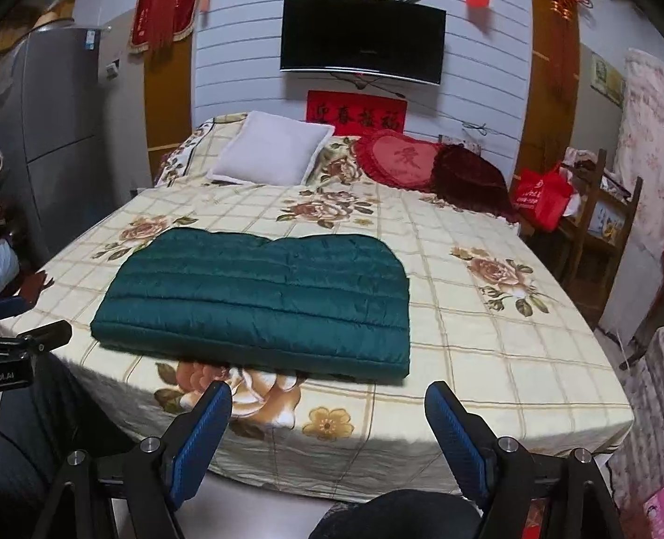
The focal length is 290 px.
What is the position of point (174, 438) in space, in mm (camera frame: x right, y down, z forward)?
(-48, 50, 66)

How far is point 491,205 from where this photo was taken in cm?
117.7

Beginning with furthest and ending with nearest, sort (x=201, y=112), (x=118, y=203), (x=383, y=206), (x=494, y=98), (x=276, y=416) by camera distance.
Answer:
(x=118, y=203) > (x=201, y=112) > (x=494, y=98) > (x=383, y=206) > (x=276, y=416)

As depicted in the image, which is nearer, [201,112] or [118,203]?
[201,112]

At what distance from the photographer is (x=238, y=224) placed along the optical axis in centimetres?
71.7

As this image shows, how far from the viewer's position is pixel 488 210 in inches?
45.45

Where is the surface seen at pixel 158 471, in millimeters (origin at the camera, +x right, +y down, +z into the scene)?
(-48, 53, 53)

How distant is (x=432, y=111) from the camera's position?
4.059 feet

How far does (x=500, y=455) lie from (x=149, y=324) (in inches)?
14.81

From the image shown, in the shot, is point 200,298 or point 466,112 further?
point 466,112

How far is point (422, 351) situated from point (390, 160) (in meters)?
1.104

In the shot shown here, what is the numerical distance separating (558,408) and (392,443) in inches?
10.66

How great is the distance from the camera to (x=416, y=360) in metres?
0.368

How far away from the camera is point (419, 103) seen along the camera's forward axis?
4.021 feet

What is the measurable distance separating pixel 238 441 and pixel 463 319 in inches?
15.85

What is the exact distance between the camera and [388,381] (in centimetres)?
33.9

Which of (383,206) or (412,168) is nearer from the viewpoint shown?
(383,206)

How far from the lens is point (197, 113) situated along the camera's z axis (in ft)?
4.311

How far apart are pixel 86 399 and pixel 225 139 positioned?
3.803 ft

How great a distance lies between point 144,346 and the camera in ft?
1.048

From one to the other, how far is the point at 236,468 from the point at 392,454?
287 mm

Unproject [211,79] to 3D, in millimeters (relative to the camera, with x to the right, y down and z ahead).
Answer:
(-622, -1054, 1210)

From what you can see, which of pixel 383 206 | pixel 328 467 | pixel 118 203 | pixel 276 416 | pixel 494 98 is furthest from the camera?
pixel 118 203
